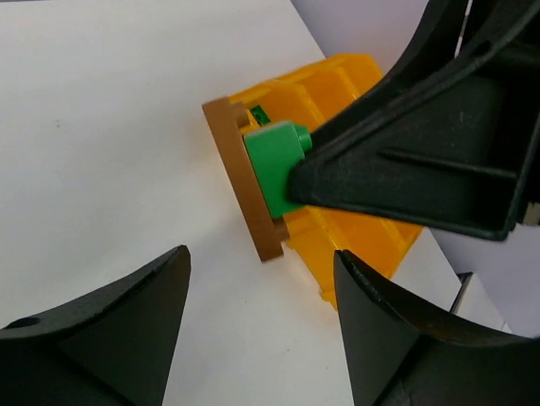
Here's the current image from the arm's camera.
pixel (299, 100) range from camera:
0.519 meters.
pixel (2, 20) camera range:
0.389 meters.
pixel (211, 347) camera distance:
0.401 meters.
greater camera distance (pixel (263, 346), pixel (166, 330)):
Pixel (263, 346).
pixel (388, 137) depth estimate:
0.130 meters.
